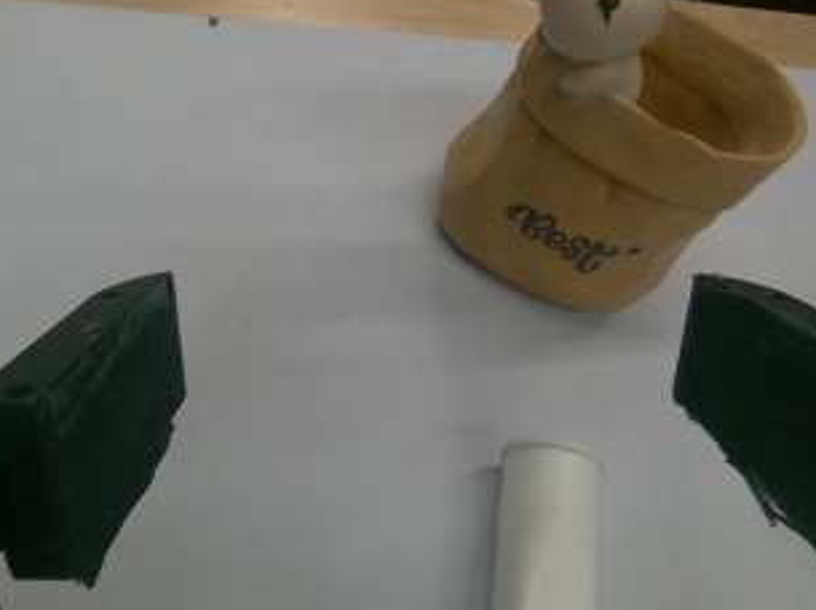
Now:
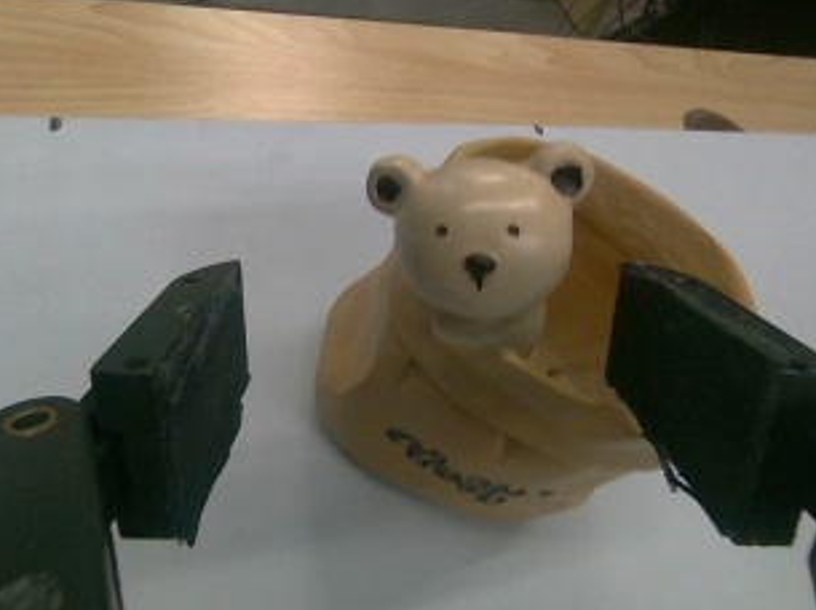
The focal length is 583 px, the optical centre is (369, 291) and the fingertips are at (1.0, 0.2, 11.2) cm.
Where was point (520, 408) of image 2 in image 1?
[625, 142]
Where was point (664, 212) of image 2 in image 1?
[730, 47]
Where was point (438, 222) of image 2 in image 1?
out of view
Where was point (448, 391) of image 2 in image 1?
[568, 145]
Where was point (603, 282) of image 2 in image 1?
[669, 112]
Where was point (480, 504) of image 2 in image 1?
[577, 274]
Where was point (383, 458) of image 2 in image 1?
[496, 246]
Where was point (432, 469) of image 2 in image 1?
[542, 238]
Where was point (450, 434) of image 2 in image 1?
[562, 195]
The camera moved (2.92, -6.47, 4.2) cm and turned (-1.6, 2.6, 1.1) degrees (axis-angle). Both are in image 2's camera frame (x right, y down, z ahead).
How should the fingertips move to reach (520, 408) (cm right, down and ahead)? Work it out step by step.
In image 1: (625, 142)
Lens distortion: small
With the camera's turn undone = (625, 142) rotated by (1.6, -2.6, -1.1) degrees = (593, 123)
Parallax in y = 123 − 408 = -285 px
Pixels from centre = 123 − 291 = -168 px
Depth = (focal length × move down − pixels from centre × move ahead) ÷ parallax = (583 × (-6.47) − (-168) × 4.2) ÷ (-285) = (-3772.01 − (-705.6)) ÷ (-285) = -3066.41 ÷ (-285) = 10.8 cm
Right of the camera = (x − centre x) × depth ÷ focal length = (520 − 369) × 10.8 ÷ 583 = 2.8 cm
Down from the camera = (y − centre y) × depth ÷ focal length = (408 − 291) × 10.8 ÷ 583 = 2.2 cm
Offset = (right, down, depth) − fingertips = (2.8, 2.2, 10.8) − (1.0, 0.2, 11.2) = (1.8, 2.0, -0.4) cm
Between the fingers? maybe
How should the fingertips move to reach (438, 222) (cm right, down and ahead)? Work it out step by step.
In image 1: out of view, so can't triangulate
Estimated depth ≈ 8.1 cm
Right of the camera = (x − centre x) × depth ÷ focal length = (438 − 369) × 8.1 ÷ 583 = 1.0 cm
Down from the camera = (y − centre y) × depth ÷ focal length = (222 − 291) × 8.1 ÷ 583 = -1.0 cm
Offset = (right, down, depth) − fingertips = (1.0, -1.0, 8.1) − (1.0, 0.2, 11.2) = (0.0, -1.2, -3.1) cm
Between the fingers? no
